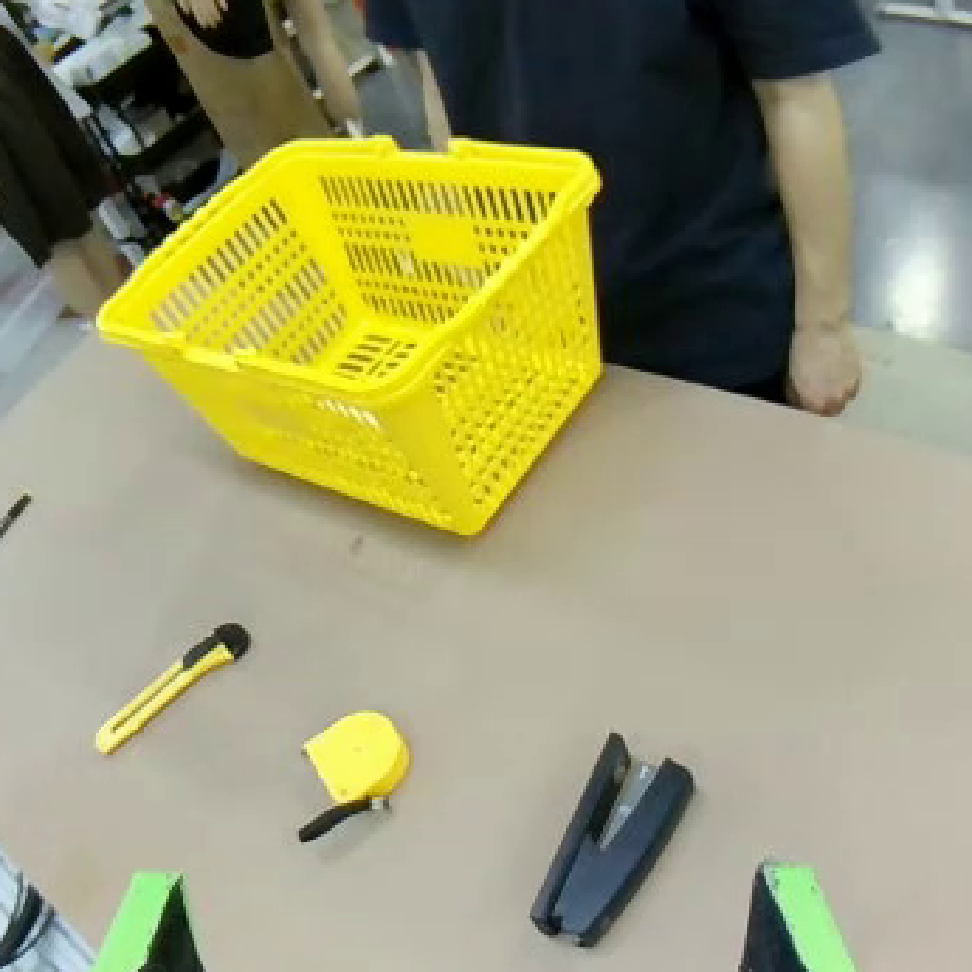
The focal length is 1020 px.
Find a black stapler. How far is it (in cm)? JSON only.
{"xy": [632, 804], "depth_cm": 56.7}
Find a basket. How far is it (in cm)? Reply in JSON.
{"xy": [376, 311], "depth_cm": 94.0}
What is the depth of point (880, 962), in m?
0.473
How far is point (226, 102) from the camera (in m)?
2.072
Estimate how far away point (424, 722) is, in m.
0.666
